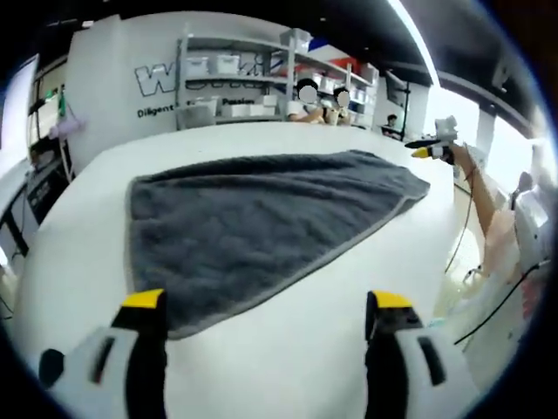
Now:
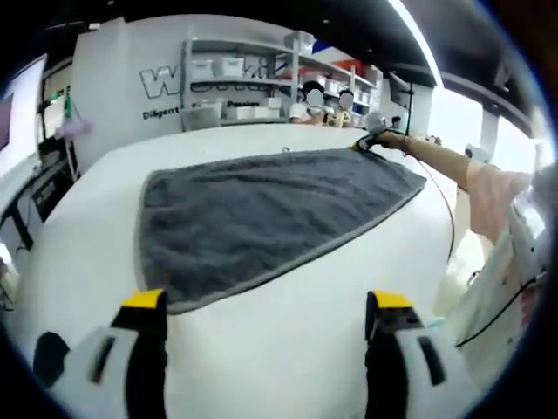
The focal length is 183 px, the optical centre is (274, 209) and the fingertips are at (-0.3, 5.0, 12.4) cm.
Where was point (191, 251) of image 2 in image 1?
[186, 269]
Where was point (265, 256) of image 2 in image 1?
[263, 273]
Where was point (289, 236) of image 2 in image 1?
[287, 249]
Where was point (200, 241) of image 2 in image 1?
[195, 255]
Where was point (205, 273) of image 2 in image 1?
[203, 297]
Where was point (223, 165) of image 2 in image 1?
[216, 167]
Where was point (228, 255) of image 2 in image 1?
[225, 274]
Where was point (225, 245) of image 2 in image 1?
[221, 261]
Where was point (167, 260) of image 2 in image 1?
[162, 282]
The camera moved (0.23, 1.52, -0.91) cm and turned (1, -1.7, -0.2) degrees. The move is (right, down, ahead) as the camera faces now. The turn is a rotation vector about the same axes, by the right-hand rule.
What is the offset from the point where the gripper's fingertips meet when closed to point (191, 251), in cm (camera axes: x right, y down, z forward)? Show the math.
In image 1: (186, 269)
Lens distortion: too large to triangulate
Depth by eye ≈ 15.8 cm
Right of the camera ≈ -7.8 cm
Down from the camera ≈ 3.9 cm
From the fingertips = (right, down, depth) − fingertips = (-7.8, 3.9, 15.8) − (-0.3, 5.0, 12.4) = (-7.5, -1.1, 3.4) cm
Would the fingertips close on that exact spot? no
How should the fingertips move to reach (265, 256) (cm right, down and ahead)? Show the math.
In image 1: (263, 273)
Lens distortion: too large to triangulate
Depth by eye ≈ 16.3 cm
Right of the camera = (x − centre x) × depth ÷ focal length = (265 − 274) × 16.3 ÷ 183 = -0.8 cm
Down from the camera = (y − centre y) × depth ÷ focal length = (256 − 209) × 16.3 ÷ 183 = 4.2 cm
From the fingertips = (right, down, depth) − fingertips = (-0.8, 4.2, 16.3) − (-0.3, 5.0, 12.4) = (-0.5, -0.8, 3.9) cm
Would the fingertips close on that exact spot? no
